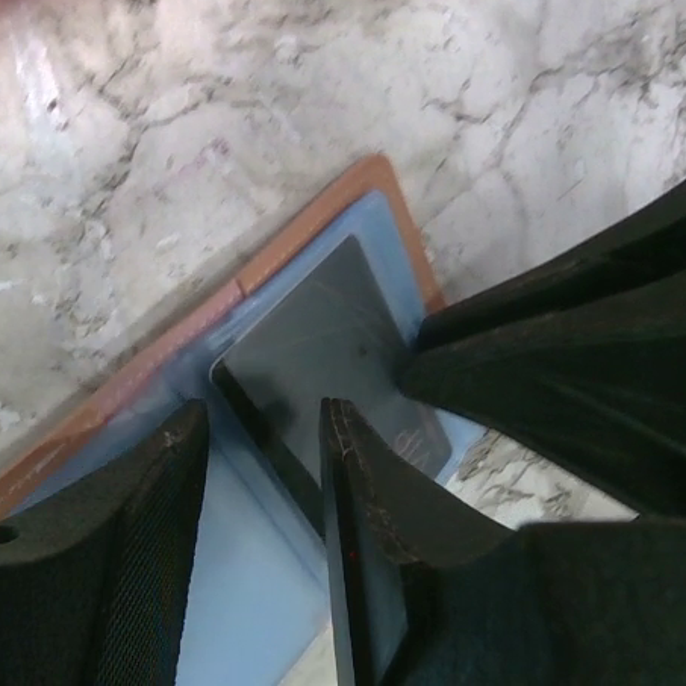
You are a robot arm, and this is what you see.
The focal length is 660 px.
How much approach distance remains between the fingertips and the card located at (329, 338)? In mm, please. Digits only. 31
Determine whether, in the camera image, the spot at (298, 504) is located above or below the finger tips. below
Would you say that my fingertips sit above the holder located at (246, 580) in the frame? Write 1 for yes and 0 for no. 1
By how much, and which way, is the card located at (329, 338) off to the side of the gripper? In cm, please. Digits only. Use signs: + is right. +1.7
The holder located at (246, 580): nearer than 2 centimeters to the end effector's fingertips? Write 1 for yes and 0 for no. 0
